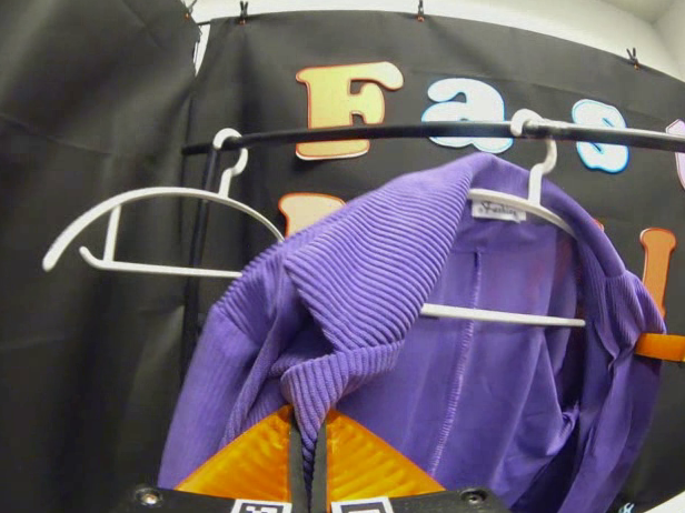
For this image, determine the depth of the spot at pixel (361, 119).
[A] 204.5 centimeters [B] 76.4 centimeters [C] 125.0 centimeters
[B]
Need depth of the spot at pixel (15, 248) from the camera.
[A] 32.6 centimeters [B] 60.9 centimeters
[A]
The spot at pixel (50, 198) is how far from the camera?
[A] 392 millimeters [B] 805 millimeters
[A]
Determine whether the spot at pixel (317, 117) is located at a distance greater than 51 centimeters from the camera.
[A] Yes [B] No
[A]
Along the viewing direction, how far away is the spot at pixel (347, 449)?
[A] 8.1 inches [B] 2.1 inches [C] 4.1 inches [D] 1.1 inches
[C]
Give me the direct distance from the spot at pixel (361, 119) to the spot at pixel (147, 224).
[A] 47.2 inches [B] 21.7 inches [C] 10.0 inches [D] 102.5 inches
[B]
